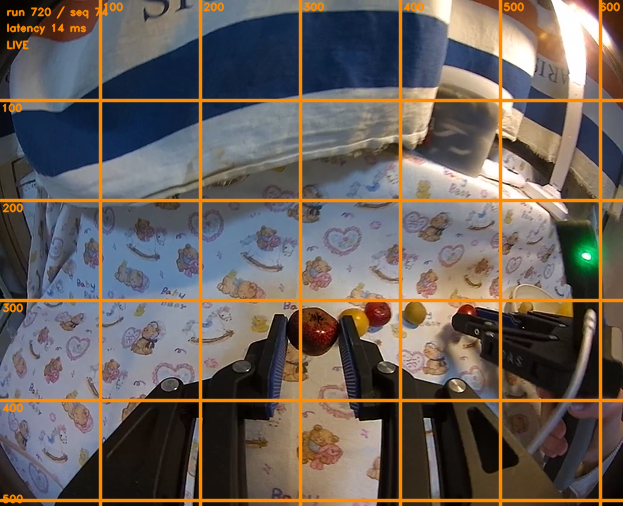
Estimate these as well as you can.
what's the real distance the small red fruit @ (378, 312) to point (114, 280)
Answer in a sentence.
The distance of the small red fruit @ (378, 312) from point (114, 280) is about 28.8 centimeters.

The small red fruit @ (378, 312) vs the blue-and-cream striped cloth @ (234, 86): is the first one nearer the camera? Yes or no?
no

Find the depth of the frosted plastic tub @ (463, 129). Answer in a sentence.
The camera is separated from the frosted plastic tub @ (463, 129) by 17.3 centimeters.

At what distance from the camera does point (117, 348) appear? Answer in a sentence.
The camera sees point (117, 348) at a depth of 16.0 centimeters.

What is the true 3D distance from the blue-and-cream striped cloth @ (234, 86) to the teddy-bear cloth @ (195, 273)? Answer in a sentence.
Between the blue-and-cream striped cloth @ (234, 86) and the teddy-bear cloth @ (195, 273), the distance is 18.1 centimeters.

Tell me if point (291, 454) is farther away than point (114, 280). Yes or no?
no

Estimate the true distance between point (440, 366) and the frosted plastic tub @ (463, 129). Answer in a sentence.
As the crow flies, point (440, 366) to the frosted plastic tub @ (463, 129) is 23.1 centimeters.

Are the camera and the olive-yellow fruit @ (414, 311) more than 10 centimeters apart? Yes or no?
yes

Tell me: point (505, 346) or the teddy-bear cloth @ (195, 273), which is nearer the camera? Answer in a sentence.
When point (505, 346) and the teddy-bear cloth @ (195, 273) are compared by distance to the camera, the closer is point (505, 346).

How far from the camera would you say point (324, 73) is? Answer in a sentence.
The depth at point (324, 73) is 11.5 centimeters.

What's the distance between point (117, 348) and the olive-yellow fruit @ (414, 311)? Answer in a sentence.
The actual distance between point (117, 348) and the olive-yellow fruit @ (414, 311) is close to 29.3 centimeters.

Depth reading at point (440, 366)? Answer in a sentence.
The camera's distance to point (440, 366) comes out to 18.3 centimeters.

